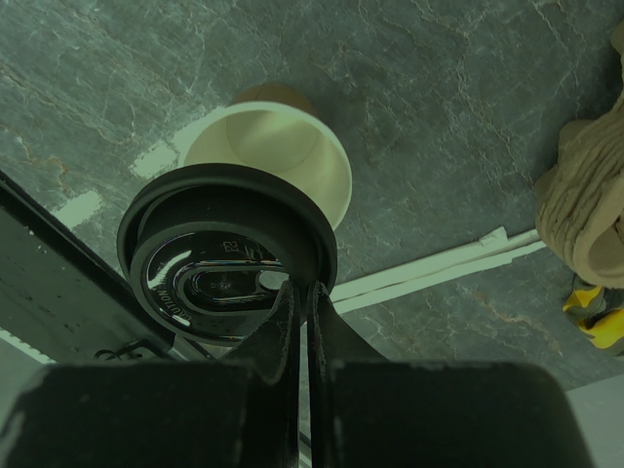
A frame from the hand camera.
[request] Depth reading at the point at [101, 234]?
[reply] 31 centimeters
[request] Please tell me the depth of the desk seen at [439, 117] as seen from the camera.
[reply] 27 centimeters
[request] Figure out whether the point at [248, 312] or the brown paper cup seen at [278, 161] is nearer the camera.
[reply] The point at [248, 312]
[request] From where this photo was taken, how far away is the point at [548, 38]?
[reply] 24 centimeters
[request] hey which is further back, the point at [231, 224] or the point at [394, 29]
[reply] The point at [394, 29]
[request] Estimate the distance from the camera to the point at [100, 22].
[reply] 23 centimeters
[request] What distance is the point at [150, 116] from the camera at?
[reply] 26 centimeters
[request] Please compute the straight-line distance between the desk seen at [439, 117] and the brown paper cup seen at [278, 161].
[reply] 12 centimeters
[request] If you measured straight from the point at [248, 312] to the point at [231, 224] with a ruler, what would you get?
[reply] 4 centimeters
